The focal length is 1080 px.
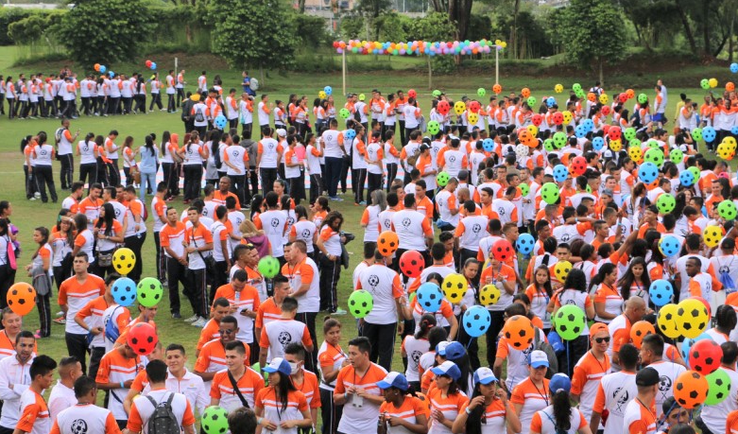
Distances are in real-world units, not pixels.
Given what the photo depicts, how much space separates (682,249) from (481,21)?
129 feet

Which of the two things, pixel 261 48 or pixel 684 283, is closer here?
pixel 684 283

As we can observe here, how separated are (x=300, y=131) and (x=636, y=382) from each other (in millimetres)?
18779

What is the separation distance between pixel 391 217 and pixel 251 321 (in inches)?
138

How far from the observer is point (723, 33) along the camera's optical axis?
160 feet

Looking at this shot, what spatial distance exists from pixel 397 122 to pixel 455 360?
2088 centimetres

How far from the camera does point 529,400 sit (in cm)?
785

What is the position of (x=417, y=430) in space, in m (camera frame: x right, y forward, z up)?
(0.35, 7.77, -1.53)

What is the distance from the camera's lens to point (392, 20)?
49.4m

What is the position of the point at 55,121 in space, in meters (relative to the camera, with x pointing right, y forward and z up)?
(-10.20, 35.45, 3.11)

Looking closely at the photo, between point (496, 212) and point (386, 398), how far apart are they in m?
7.03

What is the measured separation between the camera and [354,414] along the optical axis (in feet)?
27.1

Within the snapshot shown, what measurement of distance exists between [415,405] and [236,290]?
3.24m

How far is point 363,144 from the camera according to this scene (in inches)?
835

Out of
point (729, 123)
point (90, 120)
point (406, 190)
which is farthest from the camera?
point (90, 120)

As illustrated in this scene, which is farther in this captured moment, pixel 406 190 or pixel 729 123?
pixel 729 123

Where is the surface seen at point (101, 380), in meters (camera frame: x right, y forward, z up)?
(-2.12, 8.65, -1.29)

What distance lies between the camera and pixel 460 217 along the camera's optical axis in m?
14.4

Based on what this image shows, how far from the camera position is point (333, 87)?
44.7 metres

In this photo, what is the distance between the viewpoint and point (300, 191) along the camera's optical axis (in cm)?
2120

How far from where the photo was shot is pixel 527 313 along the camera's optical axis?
9.64 m

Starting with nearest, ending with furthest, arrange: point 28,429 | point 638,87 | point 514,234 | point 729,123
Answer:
point 28,429, point 514,234, point 729,123, point 638,87

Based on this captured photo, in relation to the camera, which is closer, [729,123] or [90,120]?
[729,123]
